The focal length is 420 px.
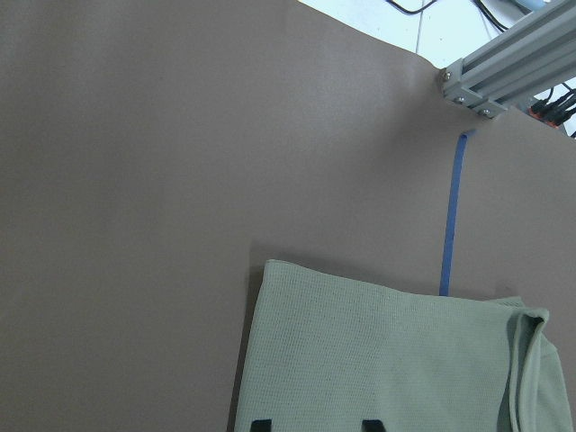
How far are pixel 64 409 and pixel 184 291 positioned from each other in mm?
97

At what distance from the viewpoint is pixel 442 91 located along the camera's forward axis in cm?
40.9

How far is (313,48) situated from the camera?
361mm

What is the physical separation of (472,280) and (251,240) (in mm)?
218

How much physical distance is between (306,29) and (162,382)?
0.987 ft

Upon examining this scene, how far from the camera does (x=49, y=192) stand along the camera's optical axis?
265mm

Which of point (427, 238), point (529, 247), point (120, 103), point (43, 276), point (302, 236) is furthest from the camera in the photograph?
point (529, 247)

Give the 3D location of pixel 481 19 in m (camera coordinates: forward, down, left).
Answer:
(0.616, -0.294, -0.284)

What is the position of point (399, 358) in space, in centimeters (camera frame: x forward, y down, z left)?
(34.5, 11.5, -9.1)

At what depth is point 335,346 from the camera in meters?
0.324

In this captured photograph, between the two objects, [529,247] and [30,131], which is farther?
[529,247]

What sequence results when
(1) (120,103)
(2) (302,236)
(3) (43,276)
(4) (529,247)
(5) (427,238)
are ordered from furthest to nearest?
1. (4) (529,247)
2. (5) (427,238)
3. (2) (302,236)
4. (1) (120,103)
5. (3) (43,276)

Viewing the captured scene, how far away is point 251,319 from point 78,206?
0.139 meters

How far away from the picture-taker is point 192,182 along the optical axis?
30.1 centimetres

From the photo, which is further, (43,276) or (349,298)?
(349,298)

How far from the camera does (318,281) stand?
32.4 centimetres

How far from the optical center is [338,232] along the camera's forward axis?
0.342m

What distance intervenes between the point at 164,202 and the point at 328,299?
143 mm

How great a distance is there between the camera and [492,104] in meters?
0.402

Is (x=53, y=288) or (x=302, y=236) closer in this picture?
(x=53, y=288)

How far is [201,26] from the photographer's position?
32.4cm

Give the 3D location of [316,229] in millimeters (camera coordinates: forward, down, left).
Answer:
(335, 8, -22)

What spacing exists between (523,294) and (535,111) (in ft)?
0.960
